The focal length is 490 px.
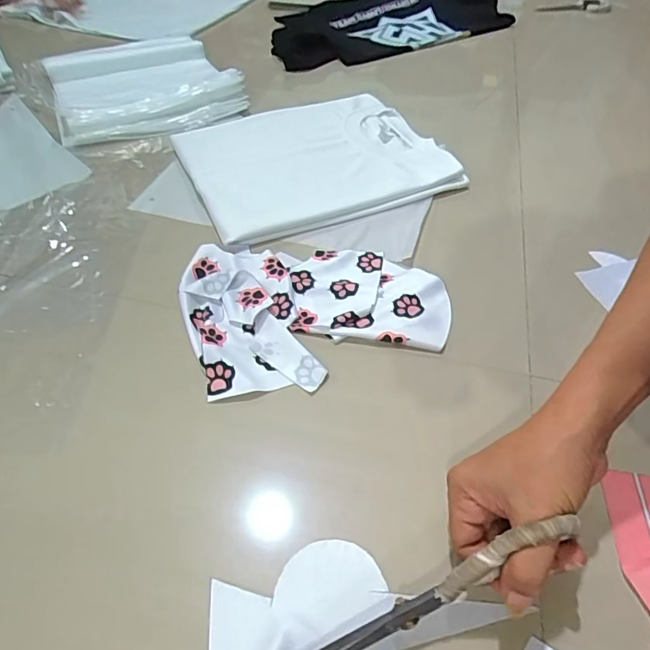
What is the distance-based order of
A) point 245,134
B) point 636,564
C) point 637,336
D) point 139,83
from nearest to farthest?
1. point 637,336
2. point 636,564
3. point 245,134
4. point 139,83

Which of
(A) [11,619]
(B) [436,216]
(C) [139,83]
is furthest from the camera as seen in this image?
(C) [139,83]

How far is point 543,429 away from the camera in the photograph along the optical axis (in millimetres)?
339

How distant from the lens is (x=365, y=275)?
1.942 ft

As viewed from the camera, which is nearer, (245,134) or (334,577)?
(334,577)

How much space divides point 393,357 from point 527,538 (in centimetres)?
23.4

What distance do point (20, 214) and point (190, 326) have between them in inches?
12.64

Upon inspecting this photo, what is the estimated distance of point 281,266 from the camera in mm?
579

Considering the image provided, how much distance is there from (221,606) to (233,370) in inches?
7.97

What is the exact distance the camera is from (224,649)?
0.339 metres

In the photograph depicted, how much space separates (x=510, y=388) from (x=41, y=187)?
2.265 ft

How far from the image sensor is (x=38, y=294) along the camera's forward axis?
56.1cm

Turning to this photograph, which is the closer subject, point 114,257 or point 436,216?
point 114,257

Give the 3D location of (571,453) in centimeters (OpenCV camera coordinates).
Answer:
(16.1, 8.4, 32.4)

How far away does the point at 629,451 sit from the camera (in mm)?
445

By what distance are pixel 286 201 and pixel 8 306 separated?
349mm

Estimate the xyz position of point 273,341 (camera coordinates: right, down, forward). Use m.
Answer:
(-0.055, 0.017, 0.520)

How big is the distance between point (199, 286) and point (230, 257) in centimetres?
5.6

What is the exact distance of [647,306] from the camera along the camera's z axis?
348mm

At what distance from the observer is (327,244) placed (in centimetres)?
65.3

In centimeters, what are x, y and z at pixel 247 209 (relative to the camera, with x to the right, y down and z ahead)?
(-10.0, -14.8, 63.1)

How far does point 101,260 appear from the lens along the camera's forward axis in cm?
59.6

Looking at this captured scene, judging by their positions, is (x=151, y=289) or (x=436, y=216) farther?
(x=436, y=216)
